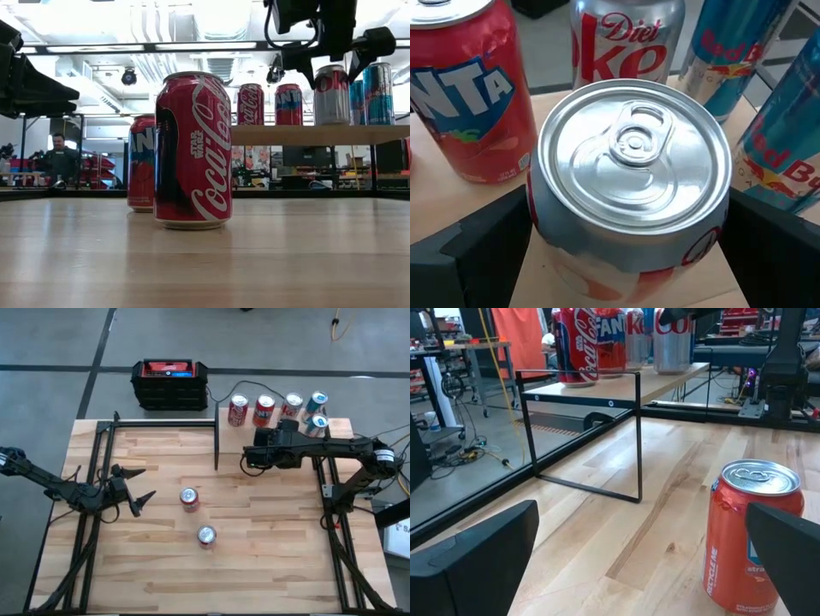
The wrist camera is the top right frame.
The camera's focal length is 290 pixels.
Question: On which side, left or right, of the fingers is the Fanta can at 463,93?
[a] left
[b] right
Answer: [a]

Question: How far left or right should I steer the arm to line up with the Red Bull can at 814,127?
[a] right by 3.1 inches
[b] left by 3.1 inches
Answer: [a]

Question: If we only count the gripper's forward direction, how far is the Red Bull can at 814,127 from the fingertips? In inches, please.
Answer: 0.8 inches

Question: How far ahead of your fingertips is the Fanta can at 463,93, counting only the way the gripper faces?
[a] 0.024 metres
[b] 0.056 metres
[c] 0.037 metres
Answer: [c]

